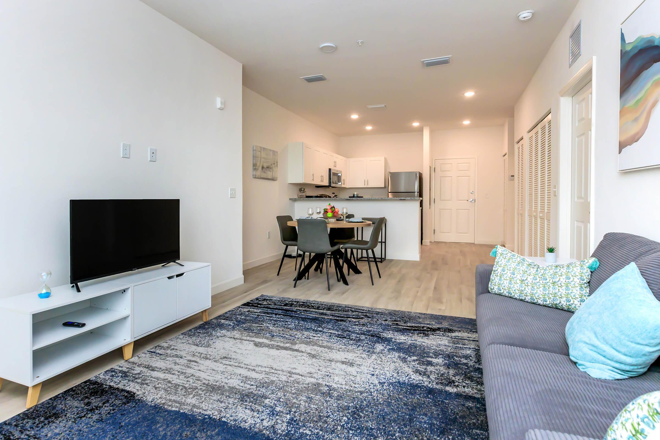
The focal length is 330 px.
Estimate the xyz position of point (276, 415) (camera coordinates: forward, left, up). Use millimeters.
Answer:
(1542, 248, -909)

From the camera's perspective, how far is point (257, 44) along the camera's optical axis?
136 inches

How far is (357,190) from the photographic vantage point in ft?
27.9

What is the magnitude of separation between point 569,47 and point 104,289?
4.10 meters

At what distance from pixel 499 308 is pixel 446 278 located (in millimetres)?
2622

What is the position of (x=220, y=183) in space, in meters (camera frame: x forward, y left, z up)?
(3.65, 1.20, 0.40)

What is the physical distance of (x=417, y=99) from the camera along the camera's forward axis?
5328mm

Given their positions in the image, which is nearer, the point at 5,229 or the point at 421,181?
the point at 5,229

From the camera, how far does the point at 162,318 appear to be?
234cm

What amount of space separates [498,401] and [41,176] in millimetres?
2672

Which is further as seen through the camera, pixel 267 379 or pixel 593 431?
pixel 267 379

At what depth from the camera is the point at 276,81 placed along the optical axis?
15.0 feet

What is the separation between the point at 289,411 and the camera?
1.57 metres

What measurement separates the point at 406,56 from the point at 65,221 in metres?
3.57

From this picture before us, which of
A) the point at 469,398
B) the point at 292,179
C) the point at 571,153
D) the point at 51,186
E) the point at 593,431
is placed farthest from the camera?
the point at 292,179

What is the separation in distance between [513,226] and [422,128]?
9.52 ft

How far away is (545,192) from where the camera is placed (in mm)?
3760

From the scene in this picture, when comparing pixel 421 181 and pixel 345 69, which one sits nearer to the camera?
pixel 345 69

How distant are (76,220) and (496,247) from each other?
2675 millimetres

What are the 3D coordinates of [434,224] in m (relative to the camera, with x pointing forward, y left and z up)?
(8.14, -2.57, -0.12)

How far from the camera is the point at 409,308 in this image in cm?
312

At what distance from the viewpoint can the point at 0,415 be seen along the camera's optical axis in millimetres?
1562

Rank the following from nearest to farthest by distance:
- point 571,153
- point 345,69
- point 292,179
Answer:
1. point 571,153
2. point 345,69
3. point 292,179
